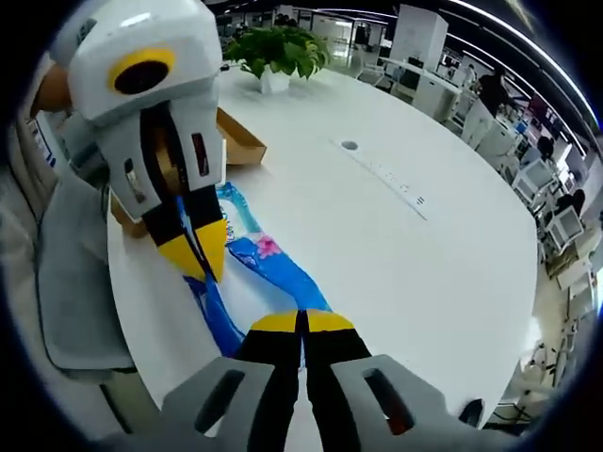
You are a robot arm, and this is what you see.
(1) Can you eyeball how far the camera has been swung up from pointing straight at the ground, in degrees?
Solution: 33
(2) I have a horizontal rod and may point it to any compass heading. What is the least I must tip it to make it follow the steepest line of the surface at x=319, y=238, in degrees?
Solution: 0
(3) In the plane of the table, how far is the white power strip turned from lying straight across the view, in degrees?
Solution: 53
